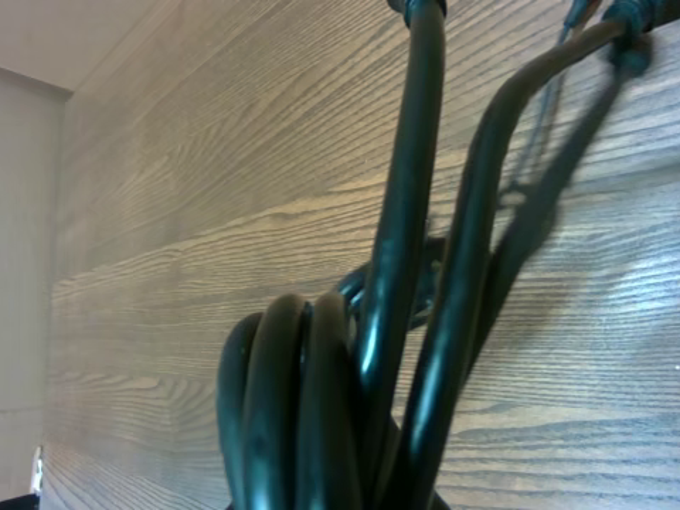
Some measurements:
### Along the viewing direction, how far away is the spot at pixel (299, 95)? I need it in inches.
16.7 inches.

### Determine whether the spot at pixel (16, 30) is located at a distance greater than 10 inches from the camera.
Yes.

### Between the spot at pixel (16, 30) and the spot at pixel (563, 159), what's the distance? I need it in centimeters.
87.9 centimeters or so.

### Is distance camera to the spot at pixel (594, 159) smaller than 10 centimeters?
No.

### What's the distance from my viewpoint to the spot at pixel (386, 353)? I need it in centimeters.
Its depth is about 8.4 centimeters.

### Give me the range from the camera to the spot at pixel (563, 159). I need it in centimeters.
Depth: 25.5 centimeters.

